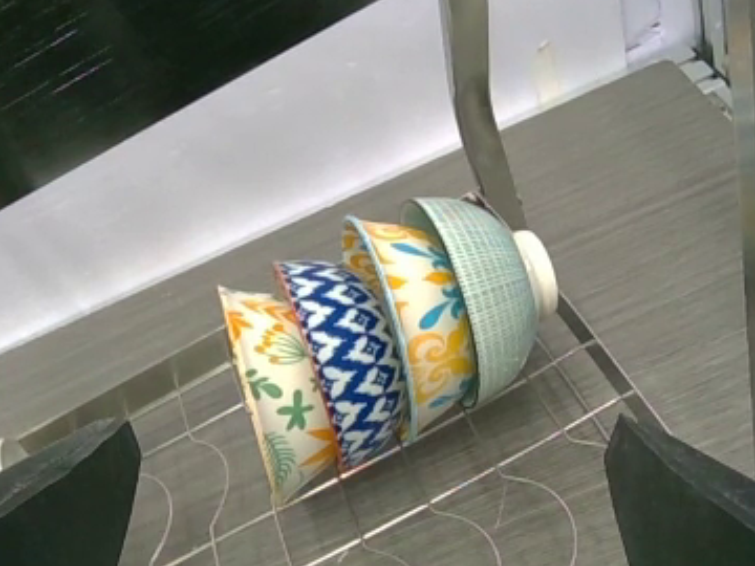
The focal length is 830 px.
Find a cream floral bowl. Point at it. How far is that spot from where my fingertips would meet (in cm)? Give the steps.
Where the fingertips would meet: pixel (369, 439), depth ≈ 14.9 cm
Cream floral bowl: pixel (273, 363), depth ≈ 37.8 cm
Forward = object depth − fingertip depth = 37.8 − 14.9 = 22.9 cm
Right of the fingertips ≈ -4.7 cm
Down from the fingertips ≈ -0.7 cm
Total distance = √(forward² + right² + down²) = √(22.9² + (-4.7)² + (-0.7)²) = 23.4 cm
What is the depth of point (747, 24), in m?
0.155
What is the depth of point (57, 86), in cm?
11.9
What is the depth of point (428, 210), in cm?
39.3
